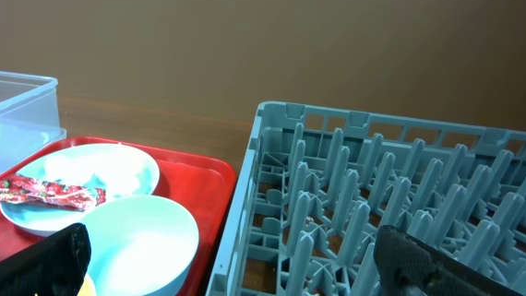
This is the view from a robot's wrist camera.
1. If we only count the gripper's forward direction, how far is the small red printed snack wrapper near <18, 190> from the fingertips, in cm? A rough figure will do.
22 cm
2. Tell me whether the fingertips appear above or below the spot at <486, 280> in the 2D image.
above
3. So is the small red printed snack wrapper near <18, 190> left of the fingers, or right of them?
left
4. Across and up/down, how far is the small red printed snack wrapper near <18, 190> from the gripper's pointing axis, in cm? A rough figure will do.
26 cm left, 14 cm down
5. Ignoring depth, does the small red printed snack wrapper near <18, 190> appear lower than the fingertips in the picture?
no
